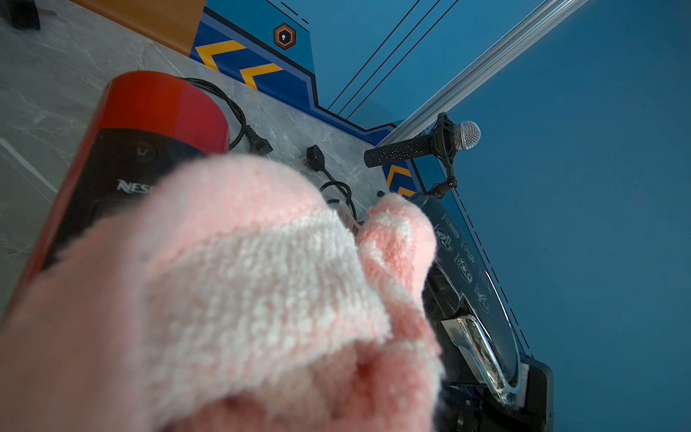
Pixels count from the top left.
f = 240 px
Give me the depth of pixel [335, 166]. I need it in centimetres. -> About 60.1 cm.
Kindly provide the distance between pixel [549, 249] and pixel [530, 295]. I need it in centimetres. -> About 10.1 cm.
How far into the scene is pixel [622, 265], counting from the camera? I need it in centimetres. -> About 44.4 cm.
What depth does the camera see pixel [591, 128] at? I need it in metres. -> About 0.492 m.
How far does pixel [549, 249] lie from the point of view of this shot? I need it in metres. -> About 0.517 m.
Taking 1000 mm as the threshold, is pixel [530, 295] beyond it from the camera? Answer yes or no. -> No.
